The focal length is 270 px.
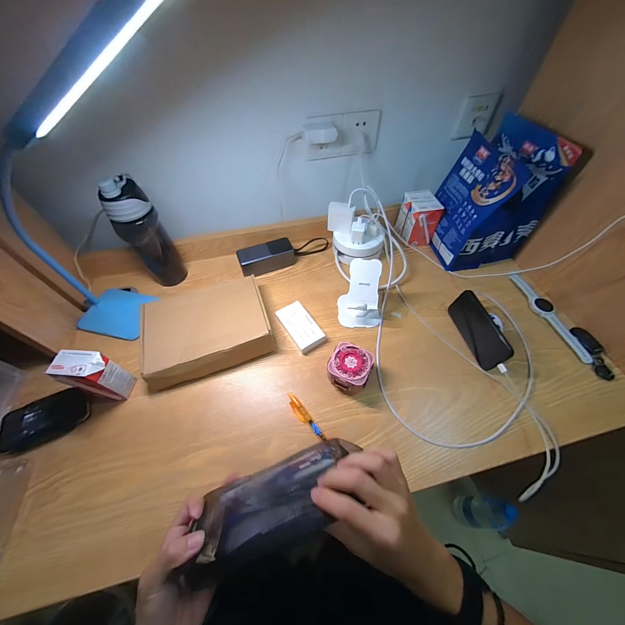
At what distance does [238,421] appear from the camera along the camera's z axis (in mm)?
448

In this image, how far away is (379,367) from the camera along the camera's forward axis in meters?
0.495

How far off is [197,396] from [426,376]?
41.7cm

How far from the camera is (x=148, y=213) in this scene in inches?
19.53

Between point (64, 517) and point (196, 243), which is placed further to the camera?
point (196, 243)

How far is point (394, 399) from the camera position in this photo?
0.471m

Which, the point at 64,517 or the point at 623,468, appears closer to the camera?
the point at 64,517

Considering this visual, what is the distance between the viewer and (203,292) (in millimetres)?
566

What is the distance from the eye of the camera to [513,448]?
420mm

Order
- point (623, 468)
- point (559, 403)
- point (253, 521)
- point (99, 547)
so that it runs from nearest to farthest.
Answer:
point (253, 521), point (99, 547), point (559, 403), point (623, 468)

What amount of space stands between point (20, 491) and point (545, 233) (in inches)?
41.11

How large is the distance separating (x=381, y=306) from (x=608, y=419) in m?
0.416

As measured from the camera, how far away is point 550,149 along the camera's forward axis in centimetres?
50.3

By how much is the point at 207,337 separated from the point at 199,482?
0.233 metres

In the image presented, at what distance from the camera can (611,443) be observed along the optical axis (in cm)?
59.6

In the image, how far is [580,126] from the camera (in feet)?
1.585

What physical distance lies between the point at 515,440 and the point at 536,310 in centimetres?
29.1

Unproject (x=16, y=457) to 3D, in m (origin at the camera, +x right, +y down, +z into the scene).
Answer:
(-0.459, 0.224, 0.412)

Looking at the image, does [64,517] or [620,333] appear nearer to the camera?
[64,517]

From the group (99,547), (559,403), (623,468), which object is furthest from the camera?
(623,468)

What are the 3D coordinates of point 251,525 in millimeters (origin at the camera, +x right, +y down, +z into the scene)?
(-67, 235, 294)

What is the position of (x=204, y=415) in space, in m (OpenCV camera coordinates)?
(-0.183, 0.175, 0.453)

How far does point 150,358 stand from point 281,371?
0.743 ft
